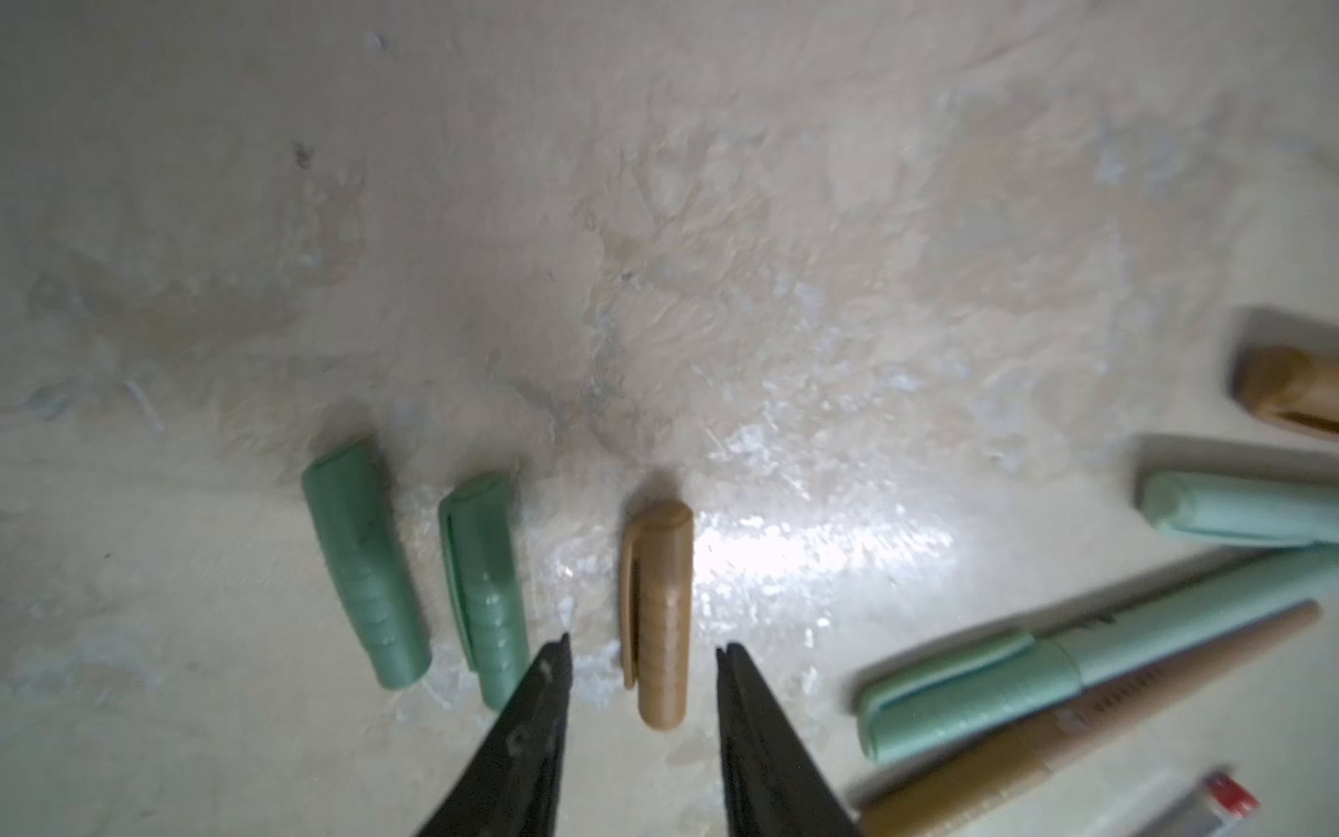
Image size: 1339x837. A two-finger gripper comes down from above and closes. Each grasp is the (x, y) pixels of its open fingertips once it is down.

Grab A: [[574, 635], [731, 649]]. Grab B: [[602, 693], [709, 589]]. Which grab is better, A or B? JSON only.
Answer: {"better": "A", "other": "slips"}

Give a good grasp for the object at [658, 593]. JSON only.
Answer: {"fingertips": [[577, 611], [731, 606]]}

